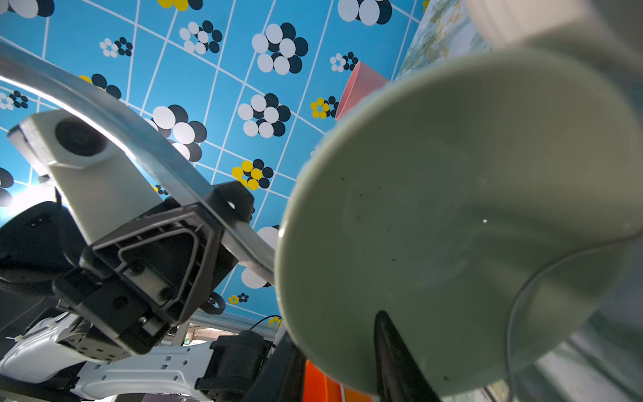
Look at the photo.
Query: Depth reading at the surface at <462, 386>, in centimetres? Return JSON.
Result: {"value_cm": 10.0}
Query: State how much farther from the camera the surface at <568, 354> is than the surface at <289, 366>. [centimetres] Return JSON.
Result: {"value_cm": 3.4}
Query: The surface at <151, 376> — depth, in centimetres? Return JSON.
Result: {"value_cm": 33.4}
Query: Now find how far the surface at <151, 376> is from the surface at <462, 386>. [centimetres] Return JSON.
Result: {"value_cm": 43.8}
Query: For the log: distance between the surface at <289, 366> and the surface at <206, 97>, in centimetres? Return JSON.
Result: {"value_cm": 59.8}
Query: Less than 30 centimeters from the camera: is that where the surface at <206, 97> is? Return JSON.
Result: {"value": false}
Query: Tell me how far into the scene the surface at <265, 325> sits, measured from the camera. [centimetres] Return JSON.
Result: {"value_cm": 75.9}
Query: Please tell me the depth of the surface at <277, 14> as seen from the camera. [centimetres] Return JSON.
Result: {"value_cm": 48.6}
